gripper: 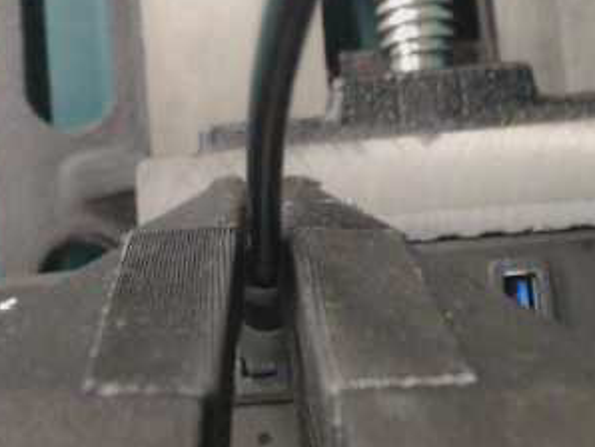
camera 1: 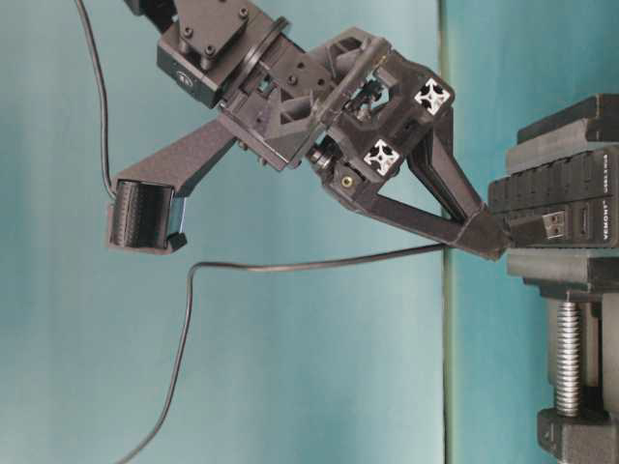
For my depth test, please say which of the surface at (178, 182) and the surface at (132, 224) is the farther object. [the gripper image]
the surface at (132, 224)
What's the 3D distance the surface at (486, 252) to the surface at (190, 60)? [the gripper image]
6.5cm
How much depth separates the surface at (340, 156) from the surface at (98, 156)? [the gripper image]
4.0cm
